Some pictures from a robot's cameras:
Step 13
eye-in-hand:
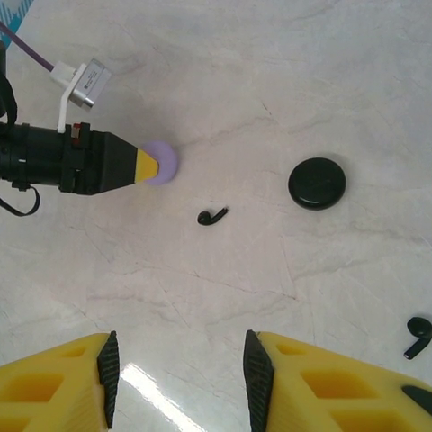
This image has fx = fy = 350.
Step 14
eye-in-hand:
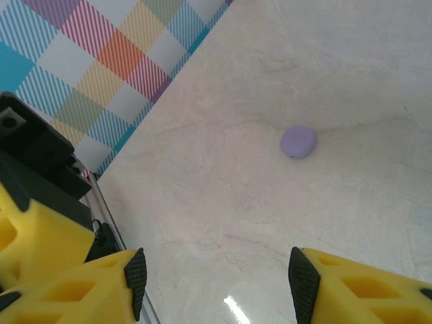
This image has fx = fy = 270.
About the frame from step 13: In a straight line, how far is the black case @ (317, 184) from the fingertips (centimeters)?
26.3 cm
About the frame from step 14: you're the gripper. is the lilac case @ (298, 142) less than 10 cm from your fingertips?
nope
